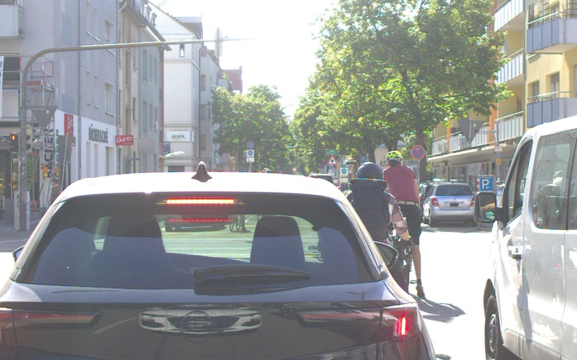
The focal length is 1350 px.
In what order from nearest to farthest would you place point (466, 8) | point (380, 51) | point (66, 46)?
point (66, 46)
point (466, 8)
point (380, 51)

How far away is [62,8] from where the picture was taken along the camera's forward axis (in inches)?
1848

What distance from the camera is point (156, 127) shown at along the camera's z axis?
252 ft

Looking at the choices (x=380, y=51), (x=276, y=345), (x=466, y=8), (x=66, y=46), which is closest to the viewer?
(x=276, y=345)

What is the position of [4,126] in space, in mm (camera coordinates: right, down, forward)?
(-9852, -1826, 46932)

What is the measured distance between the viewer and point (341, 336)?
4557 mm

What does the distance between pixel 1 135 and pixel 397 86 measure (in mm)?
20180

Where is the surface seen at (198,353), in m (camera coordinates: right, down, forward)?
(-0.30, 0.57, 4.49)

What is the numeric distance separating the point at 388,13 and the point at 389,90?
382 centimetres

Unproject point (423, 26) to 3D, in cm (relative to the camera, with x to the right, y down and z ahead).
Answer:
(531, -600, 5300)

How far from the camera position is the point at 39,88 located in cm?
4688

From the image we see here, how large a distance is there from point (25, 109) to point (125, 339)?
42.1 m

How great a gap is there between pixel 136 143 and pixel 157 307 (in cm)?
5836

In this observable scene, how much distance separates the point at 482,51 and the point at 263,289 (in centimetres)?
4984

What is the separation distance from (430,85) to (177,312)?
168ft

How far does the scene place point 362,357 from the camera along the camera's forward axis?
4.55 m

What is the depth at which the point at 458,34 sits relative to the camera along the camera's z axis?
53.1 meters

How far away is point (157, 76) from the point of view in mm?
76950

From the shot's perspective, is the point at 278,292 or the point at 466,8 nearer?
the point at 278,292

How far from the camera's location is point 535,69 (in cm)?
5980

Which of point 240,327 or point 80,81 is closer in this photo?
point 240,327

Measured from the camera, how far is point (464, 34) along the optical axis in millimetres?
53108

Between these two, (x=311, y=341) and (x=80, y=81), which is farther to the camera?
(x=80, y=81)
